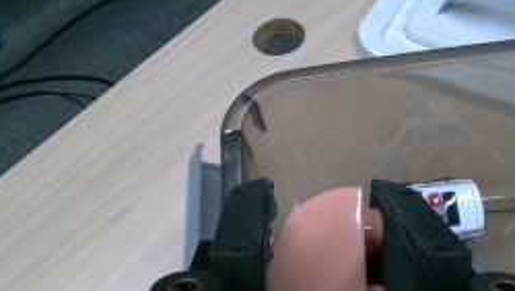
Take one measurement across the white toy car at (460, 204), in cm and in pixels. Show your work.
Real size ≈ 3.9 cm
Opposite edges: (436, 179), (482, 226)
Apparent size = √((482 - 436)² + (226 - 179)²) = 66 px
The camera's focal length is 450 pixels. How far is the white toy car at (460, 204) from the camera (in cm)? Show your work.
Distance = focal length · real size / apparent size = 450 · 3.9 / 66 = 26.6 cm
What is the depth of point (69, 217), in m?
0.352
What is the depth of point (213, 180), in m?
0.208
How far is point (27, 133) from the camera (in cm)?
125.0
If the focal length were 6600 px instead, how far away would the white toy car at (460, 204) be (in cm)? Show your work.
Distance = focal length · real size / apparent size = 6600 · 3.9 / 66 = 390.0 cm
